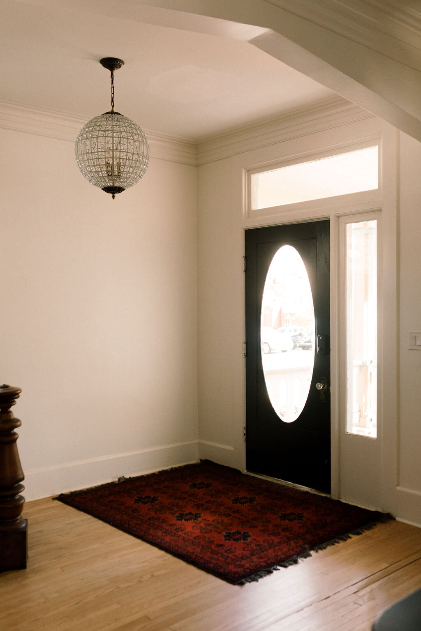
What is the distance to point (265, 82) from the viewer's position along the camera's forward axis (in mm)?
3863

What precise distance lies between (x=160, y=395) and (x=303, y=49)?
134 inches

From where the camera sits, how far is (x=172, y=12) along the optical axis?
6.79 ft

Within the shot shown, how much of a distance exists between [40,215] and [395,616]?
3873mm

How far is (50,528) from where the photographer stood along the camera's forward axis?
149 inches

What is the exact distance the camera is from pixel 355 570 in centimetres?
314

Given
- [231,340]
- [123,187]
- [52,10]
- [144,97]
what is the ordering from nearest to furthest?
[52,10] → [123,187] → [144,97] → [231,340]

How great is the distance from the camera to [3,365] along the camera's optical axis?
4.21m

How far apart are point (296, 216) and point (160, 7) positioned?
2620 mm

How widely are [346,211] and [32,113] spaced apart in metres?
2.44

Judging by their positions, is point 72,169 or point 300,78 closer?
point 300,78

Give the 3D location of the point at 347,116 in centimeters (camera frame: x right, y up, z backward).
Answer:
(98, 143, -412)

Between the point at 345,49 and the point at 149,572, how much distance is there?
9.29 feet

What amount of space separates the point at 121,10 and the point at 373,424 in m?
3.12

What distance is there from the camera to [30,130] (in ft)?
14.2

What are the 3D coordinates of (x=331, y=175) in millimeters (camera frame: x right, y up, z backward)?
(911, 1050, -4324)

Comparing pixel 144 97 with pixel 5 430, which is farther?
pixel 144 97

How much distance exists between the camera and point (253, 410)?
4.91 meters

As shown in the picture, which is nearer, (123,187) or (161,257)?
(123,187)

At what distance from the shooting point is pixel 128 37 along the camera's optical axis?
10.5 feet

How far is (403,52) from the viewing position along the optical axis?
294 cm

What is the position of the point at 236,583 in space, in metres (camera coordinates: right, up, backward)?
(0.14, -1.40, -3.00)

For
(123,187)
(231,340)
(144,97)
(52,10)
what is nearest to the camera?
(52,10)
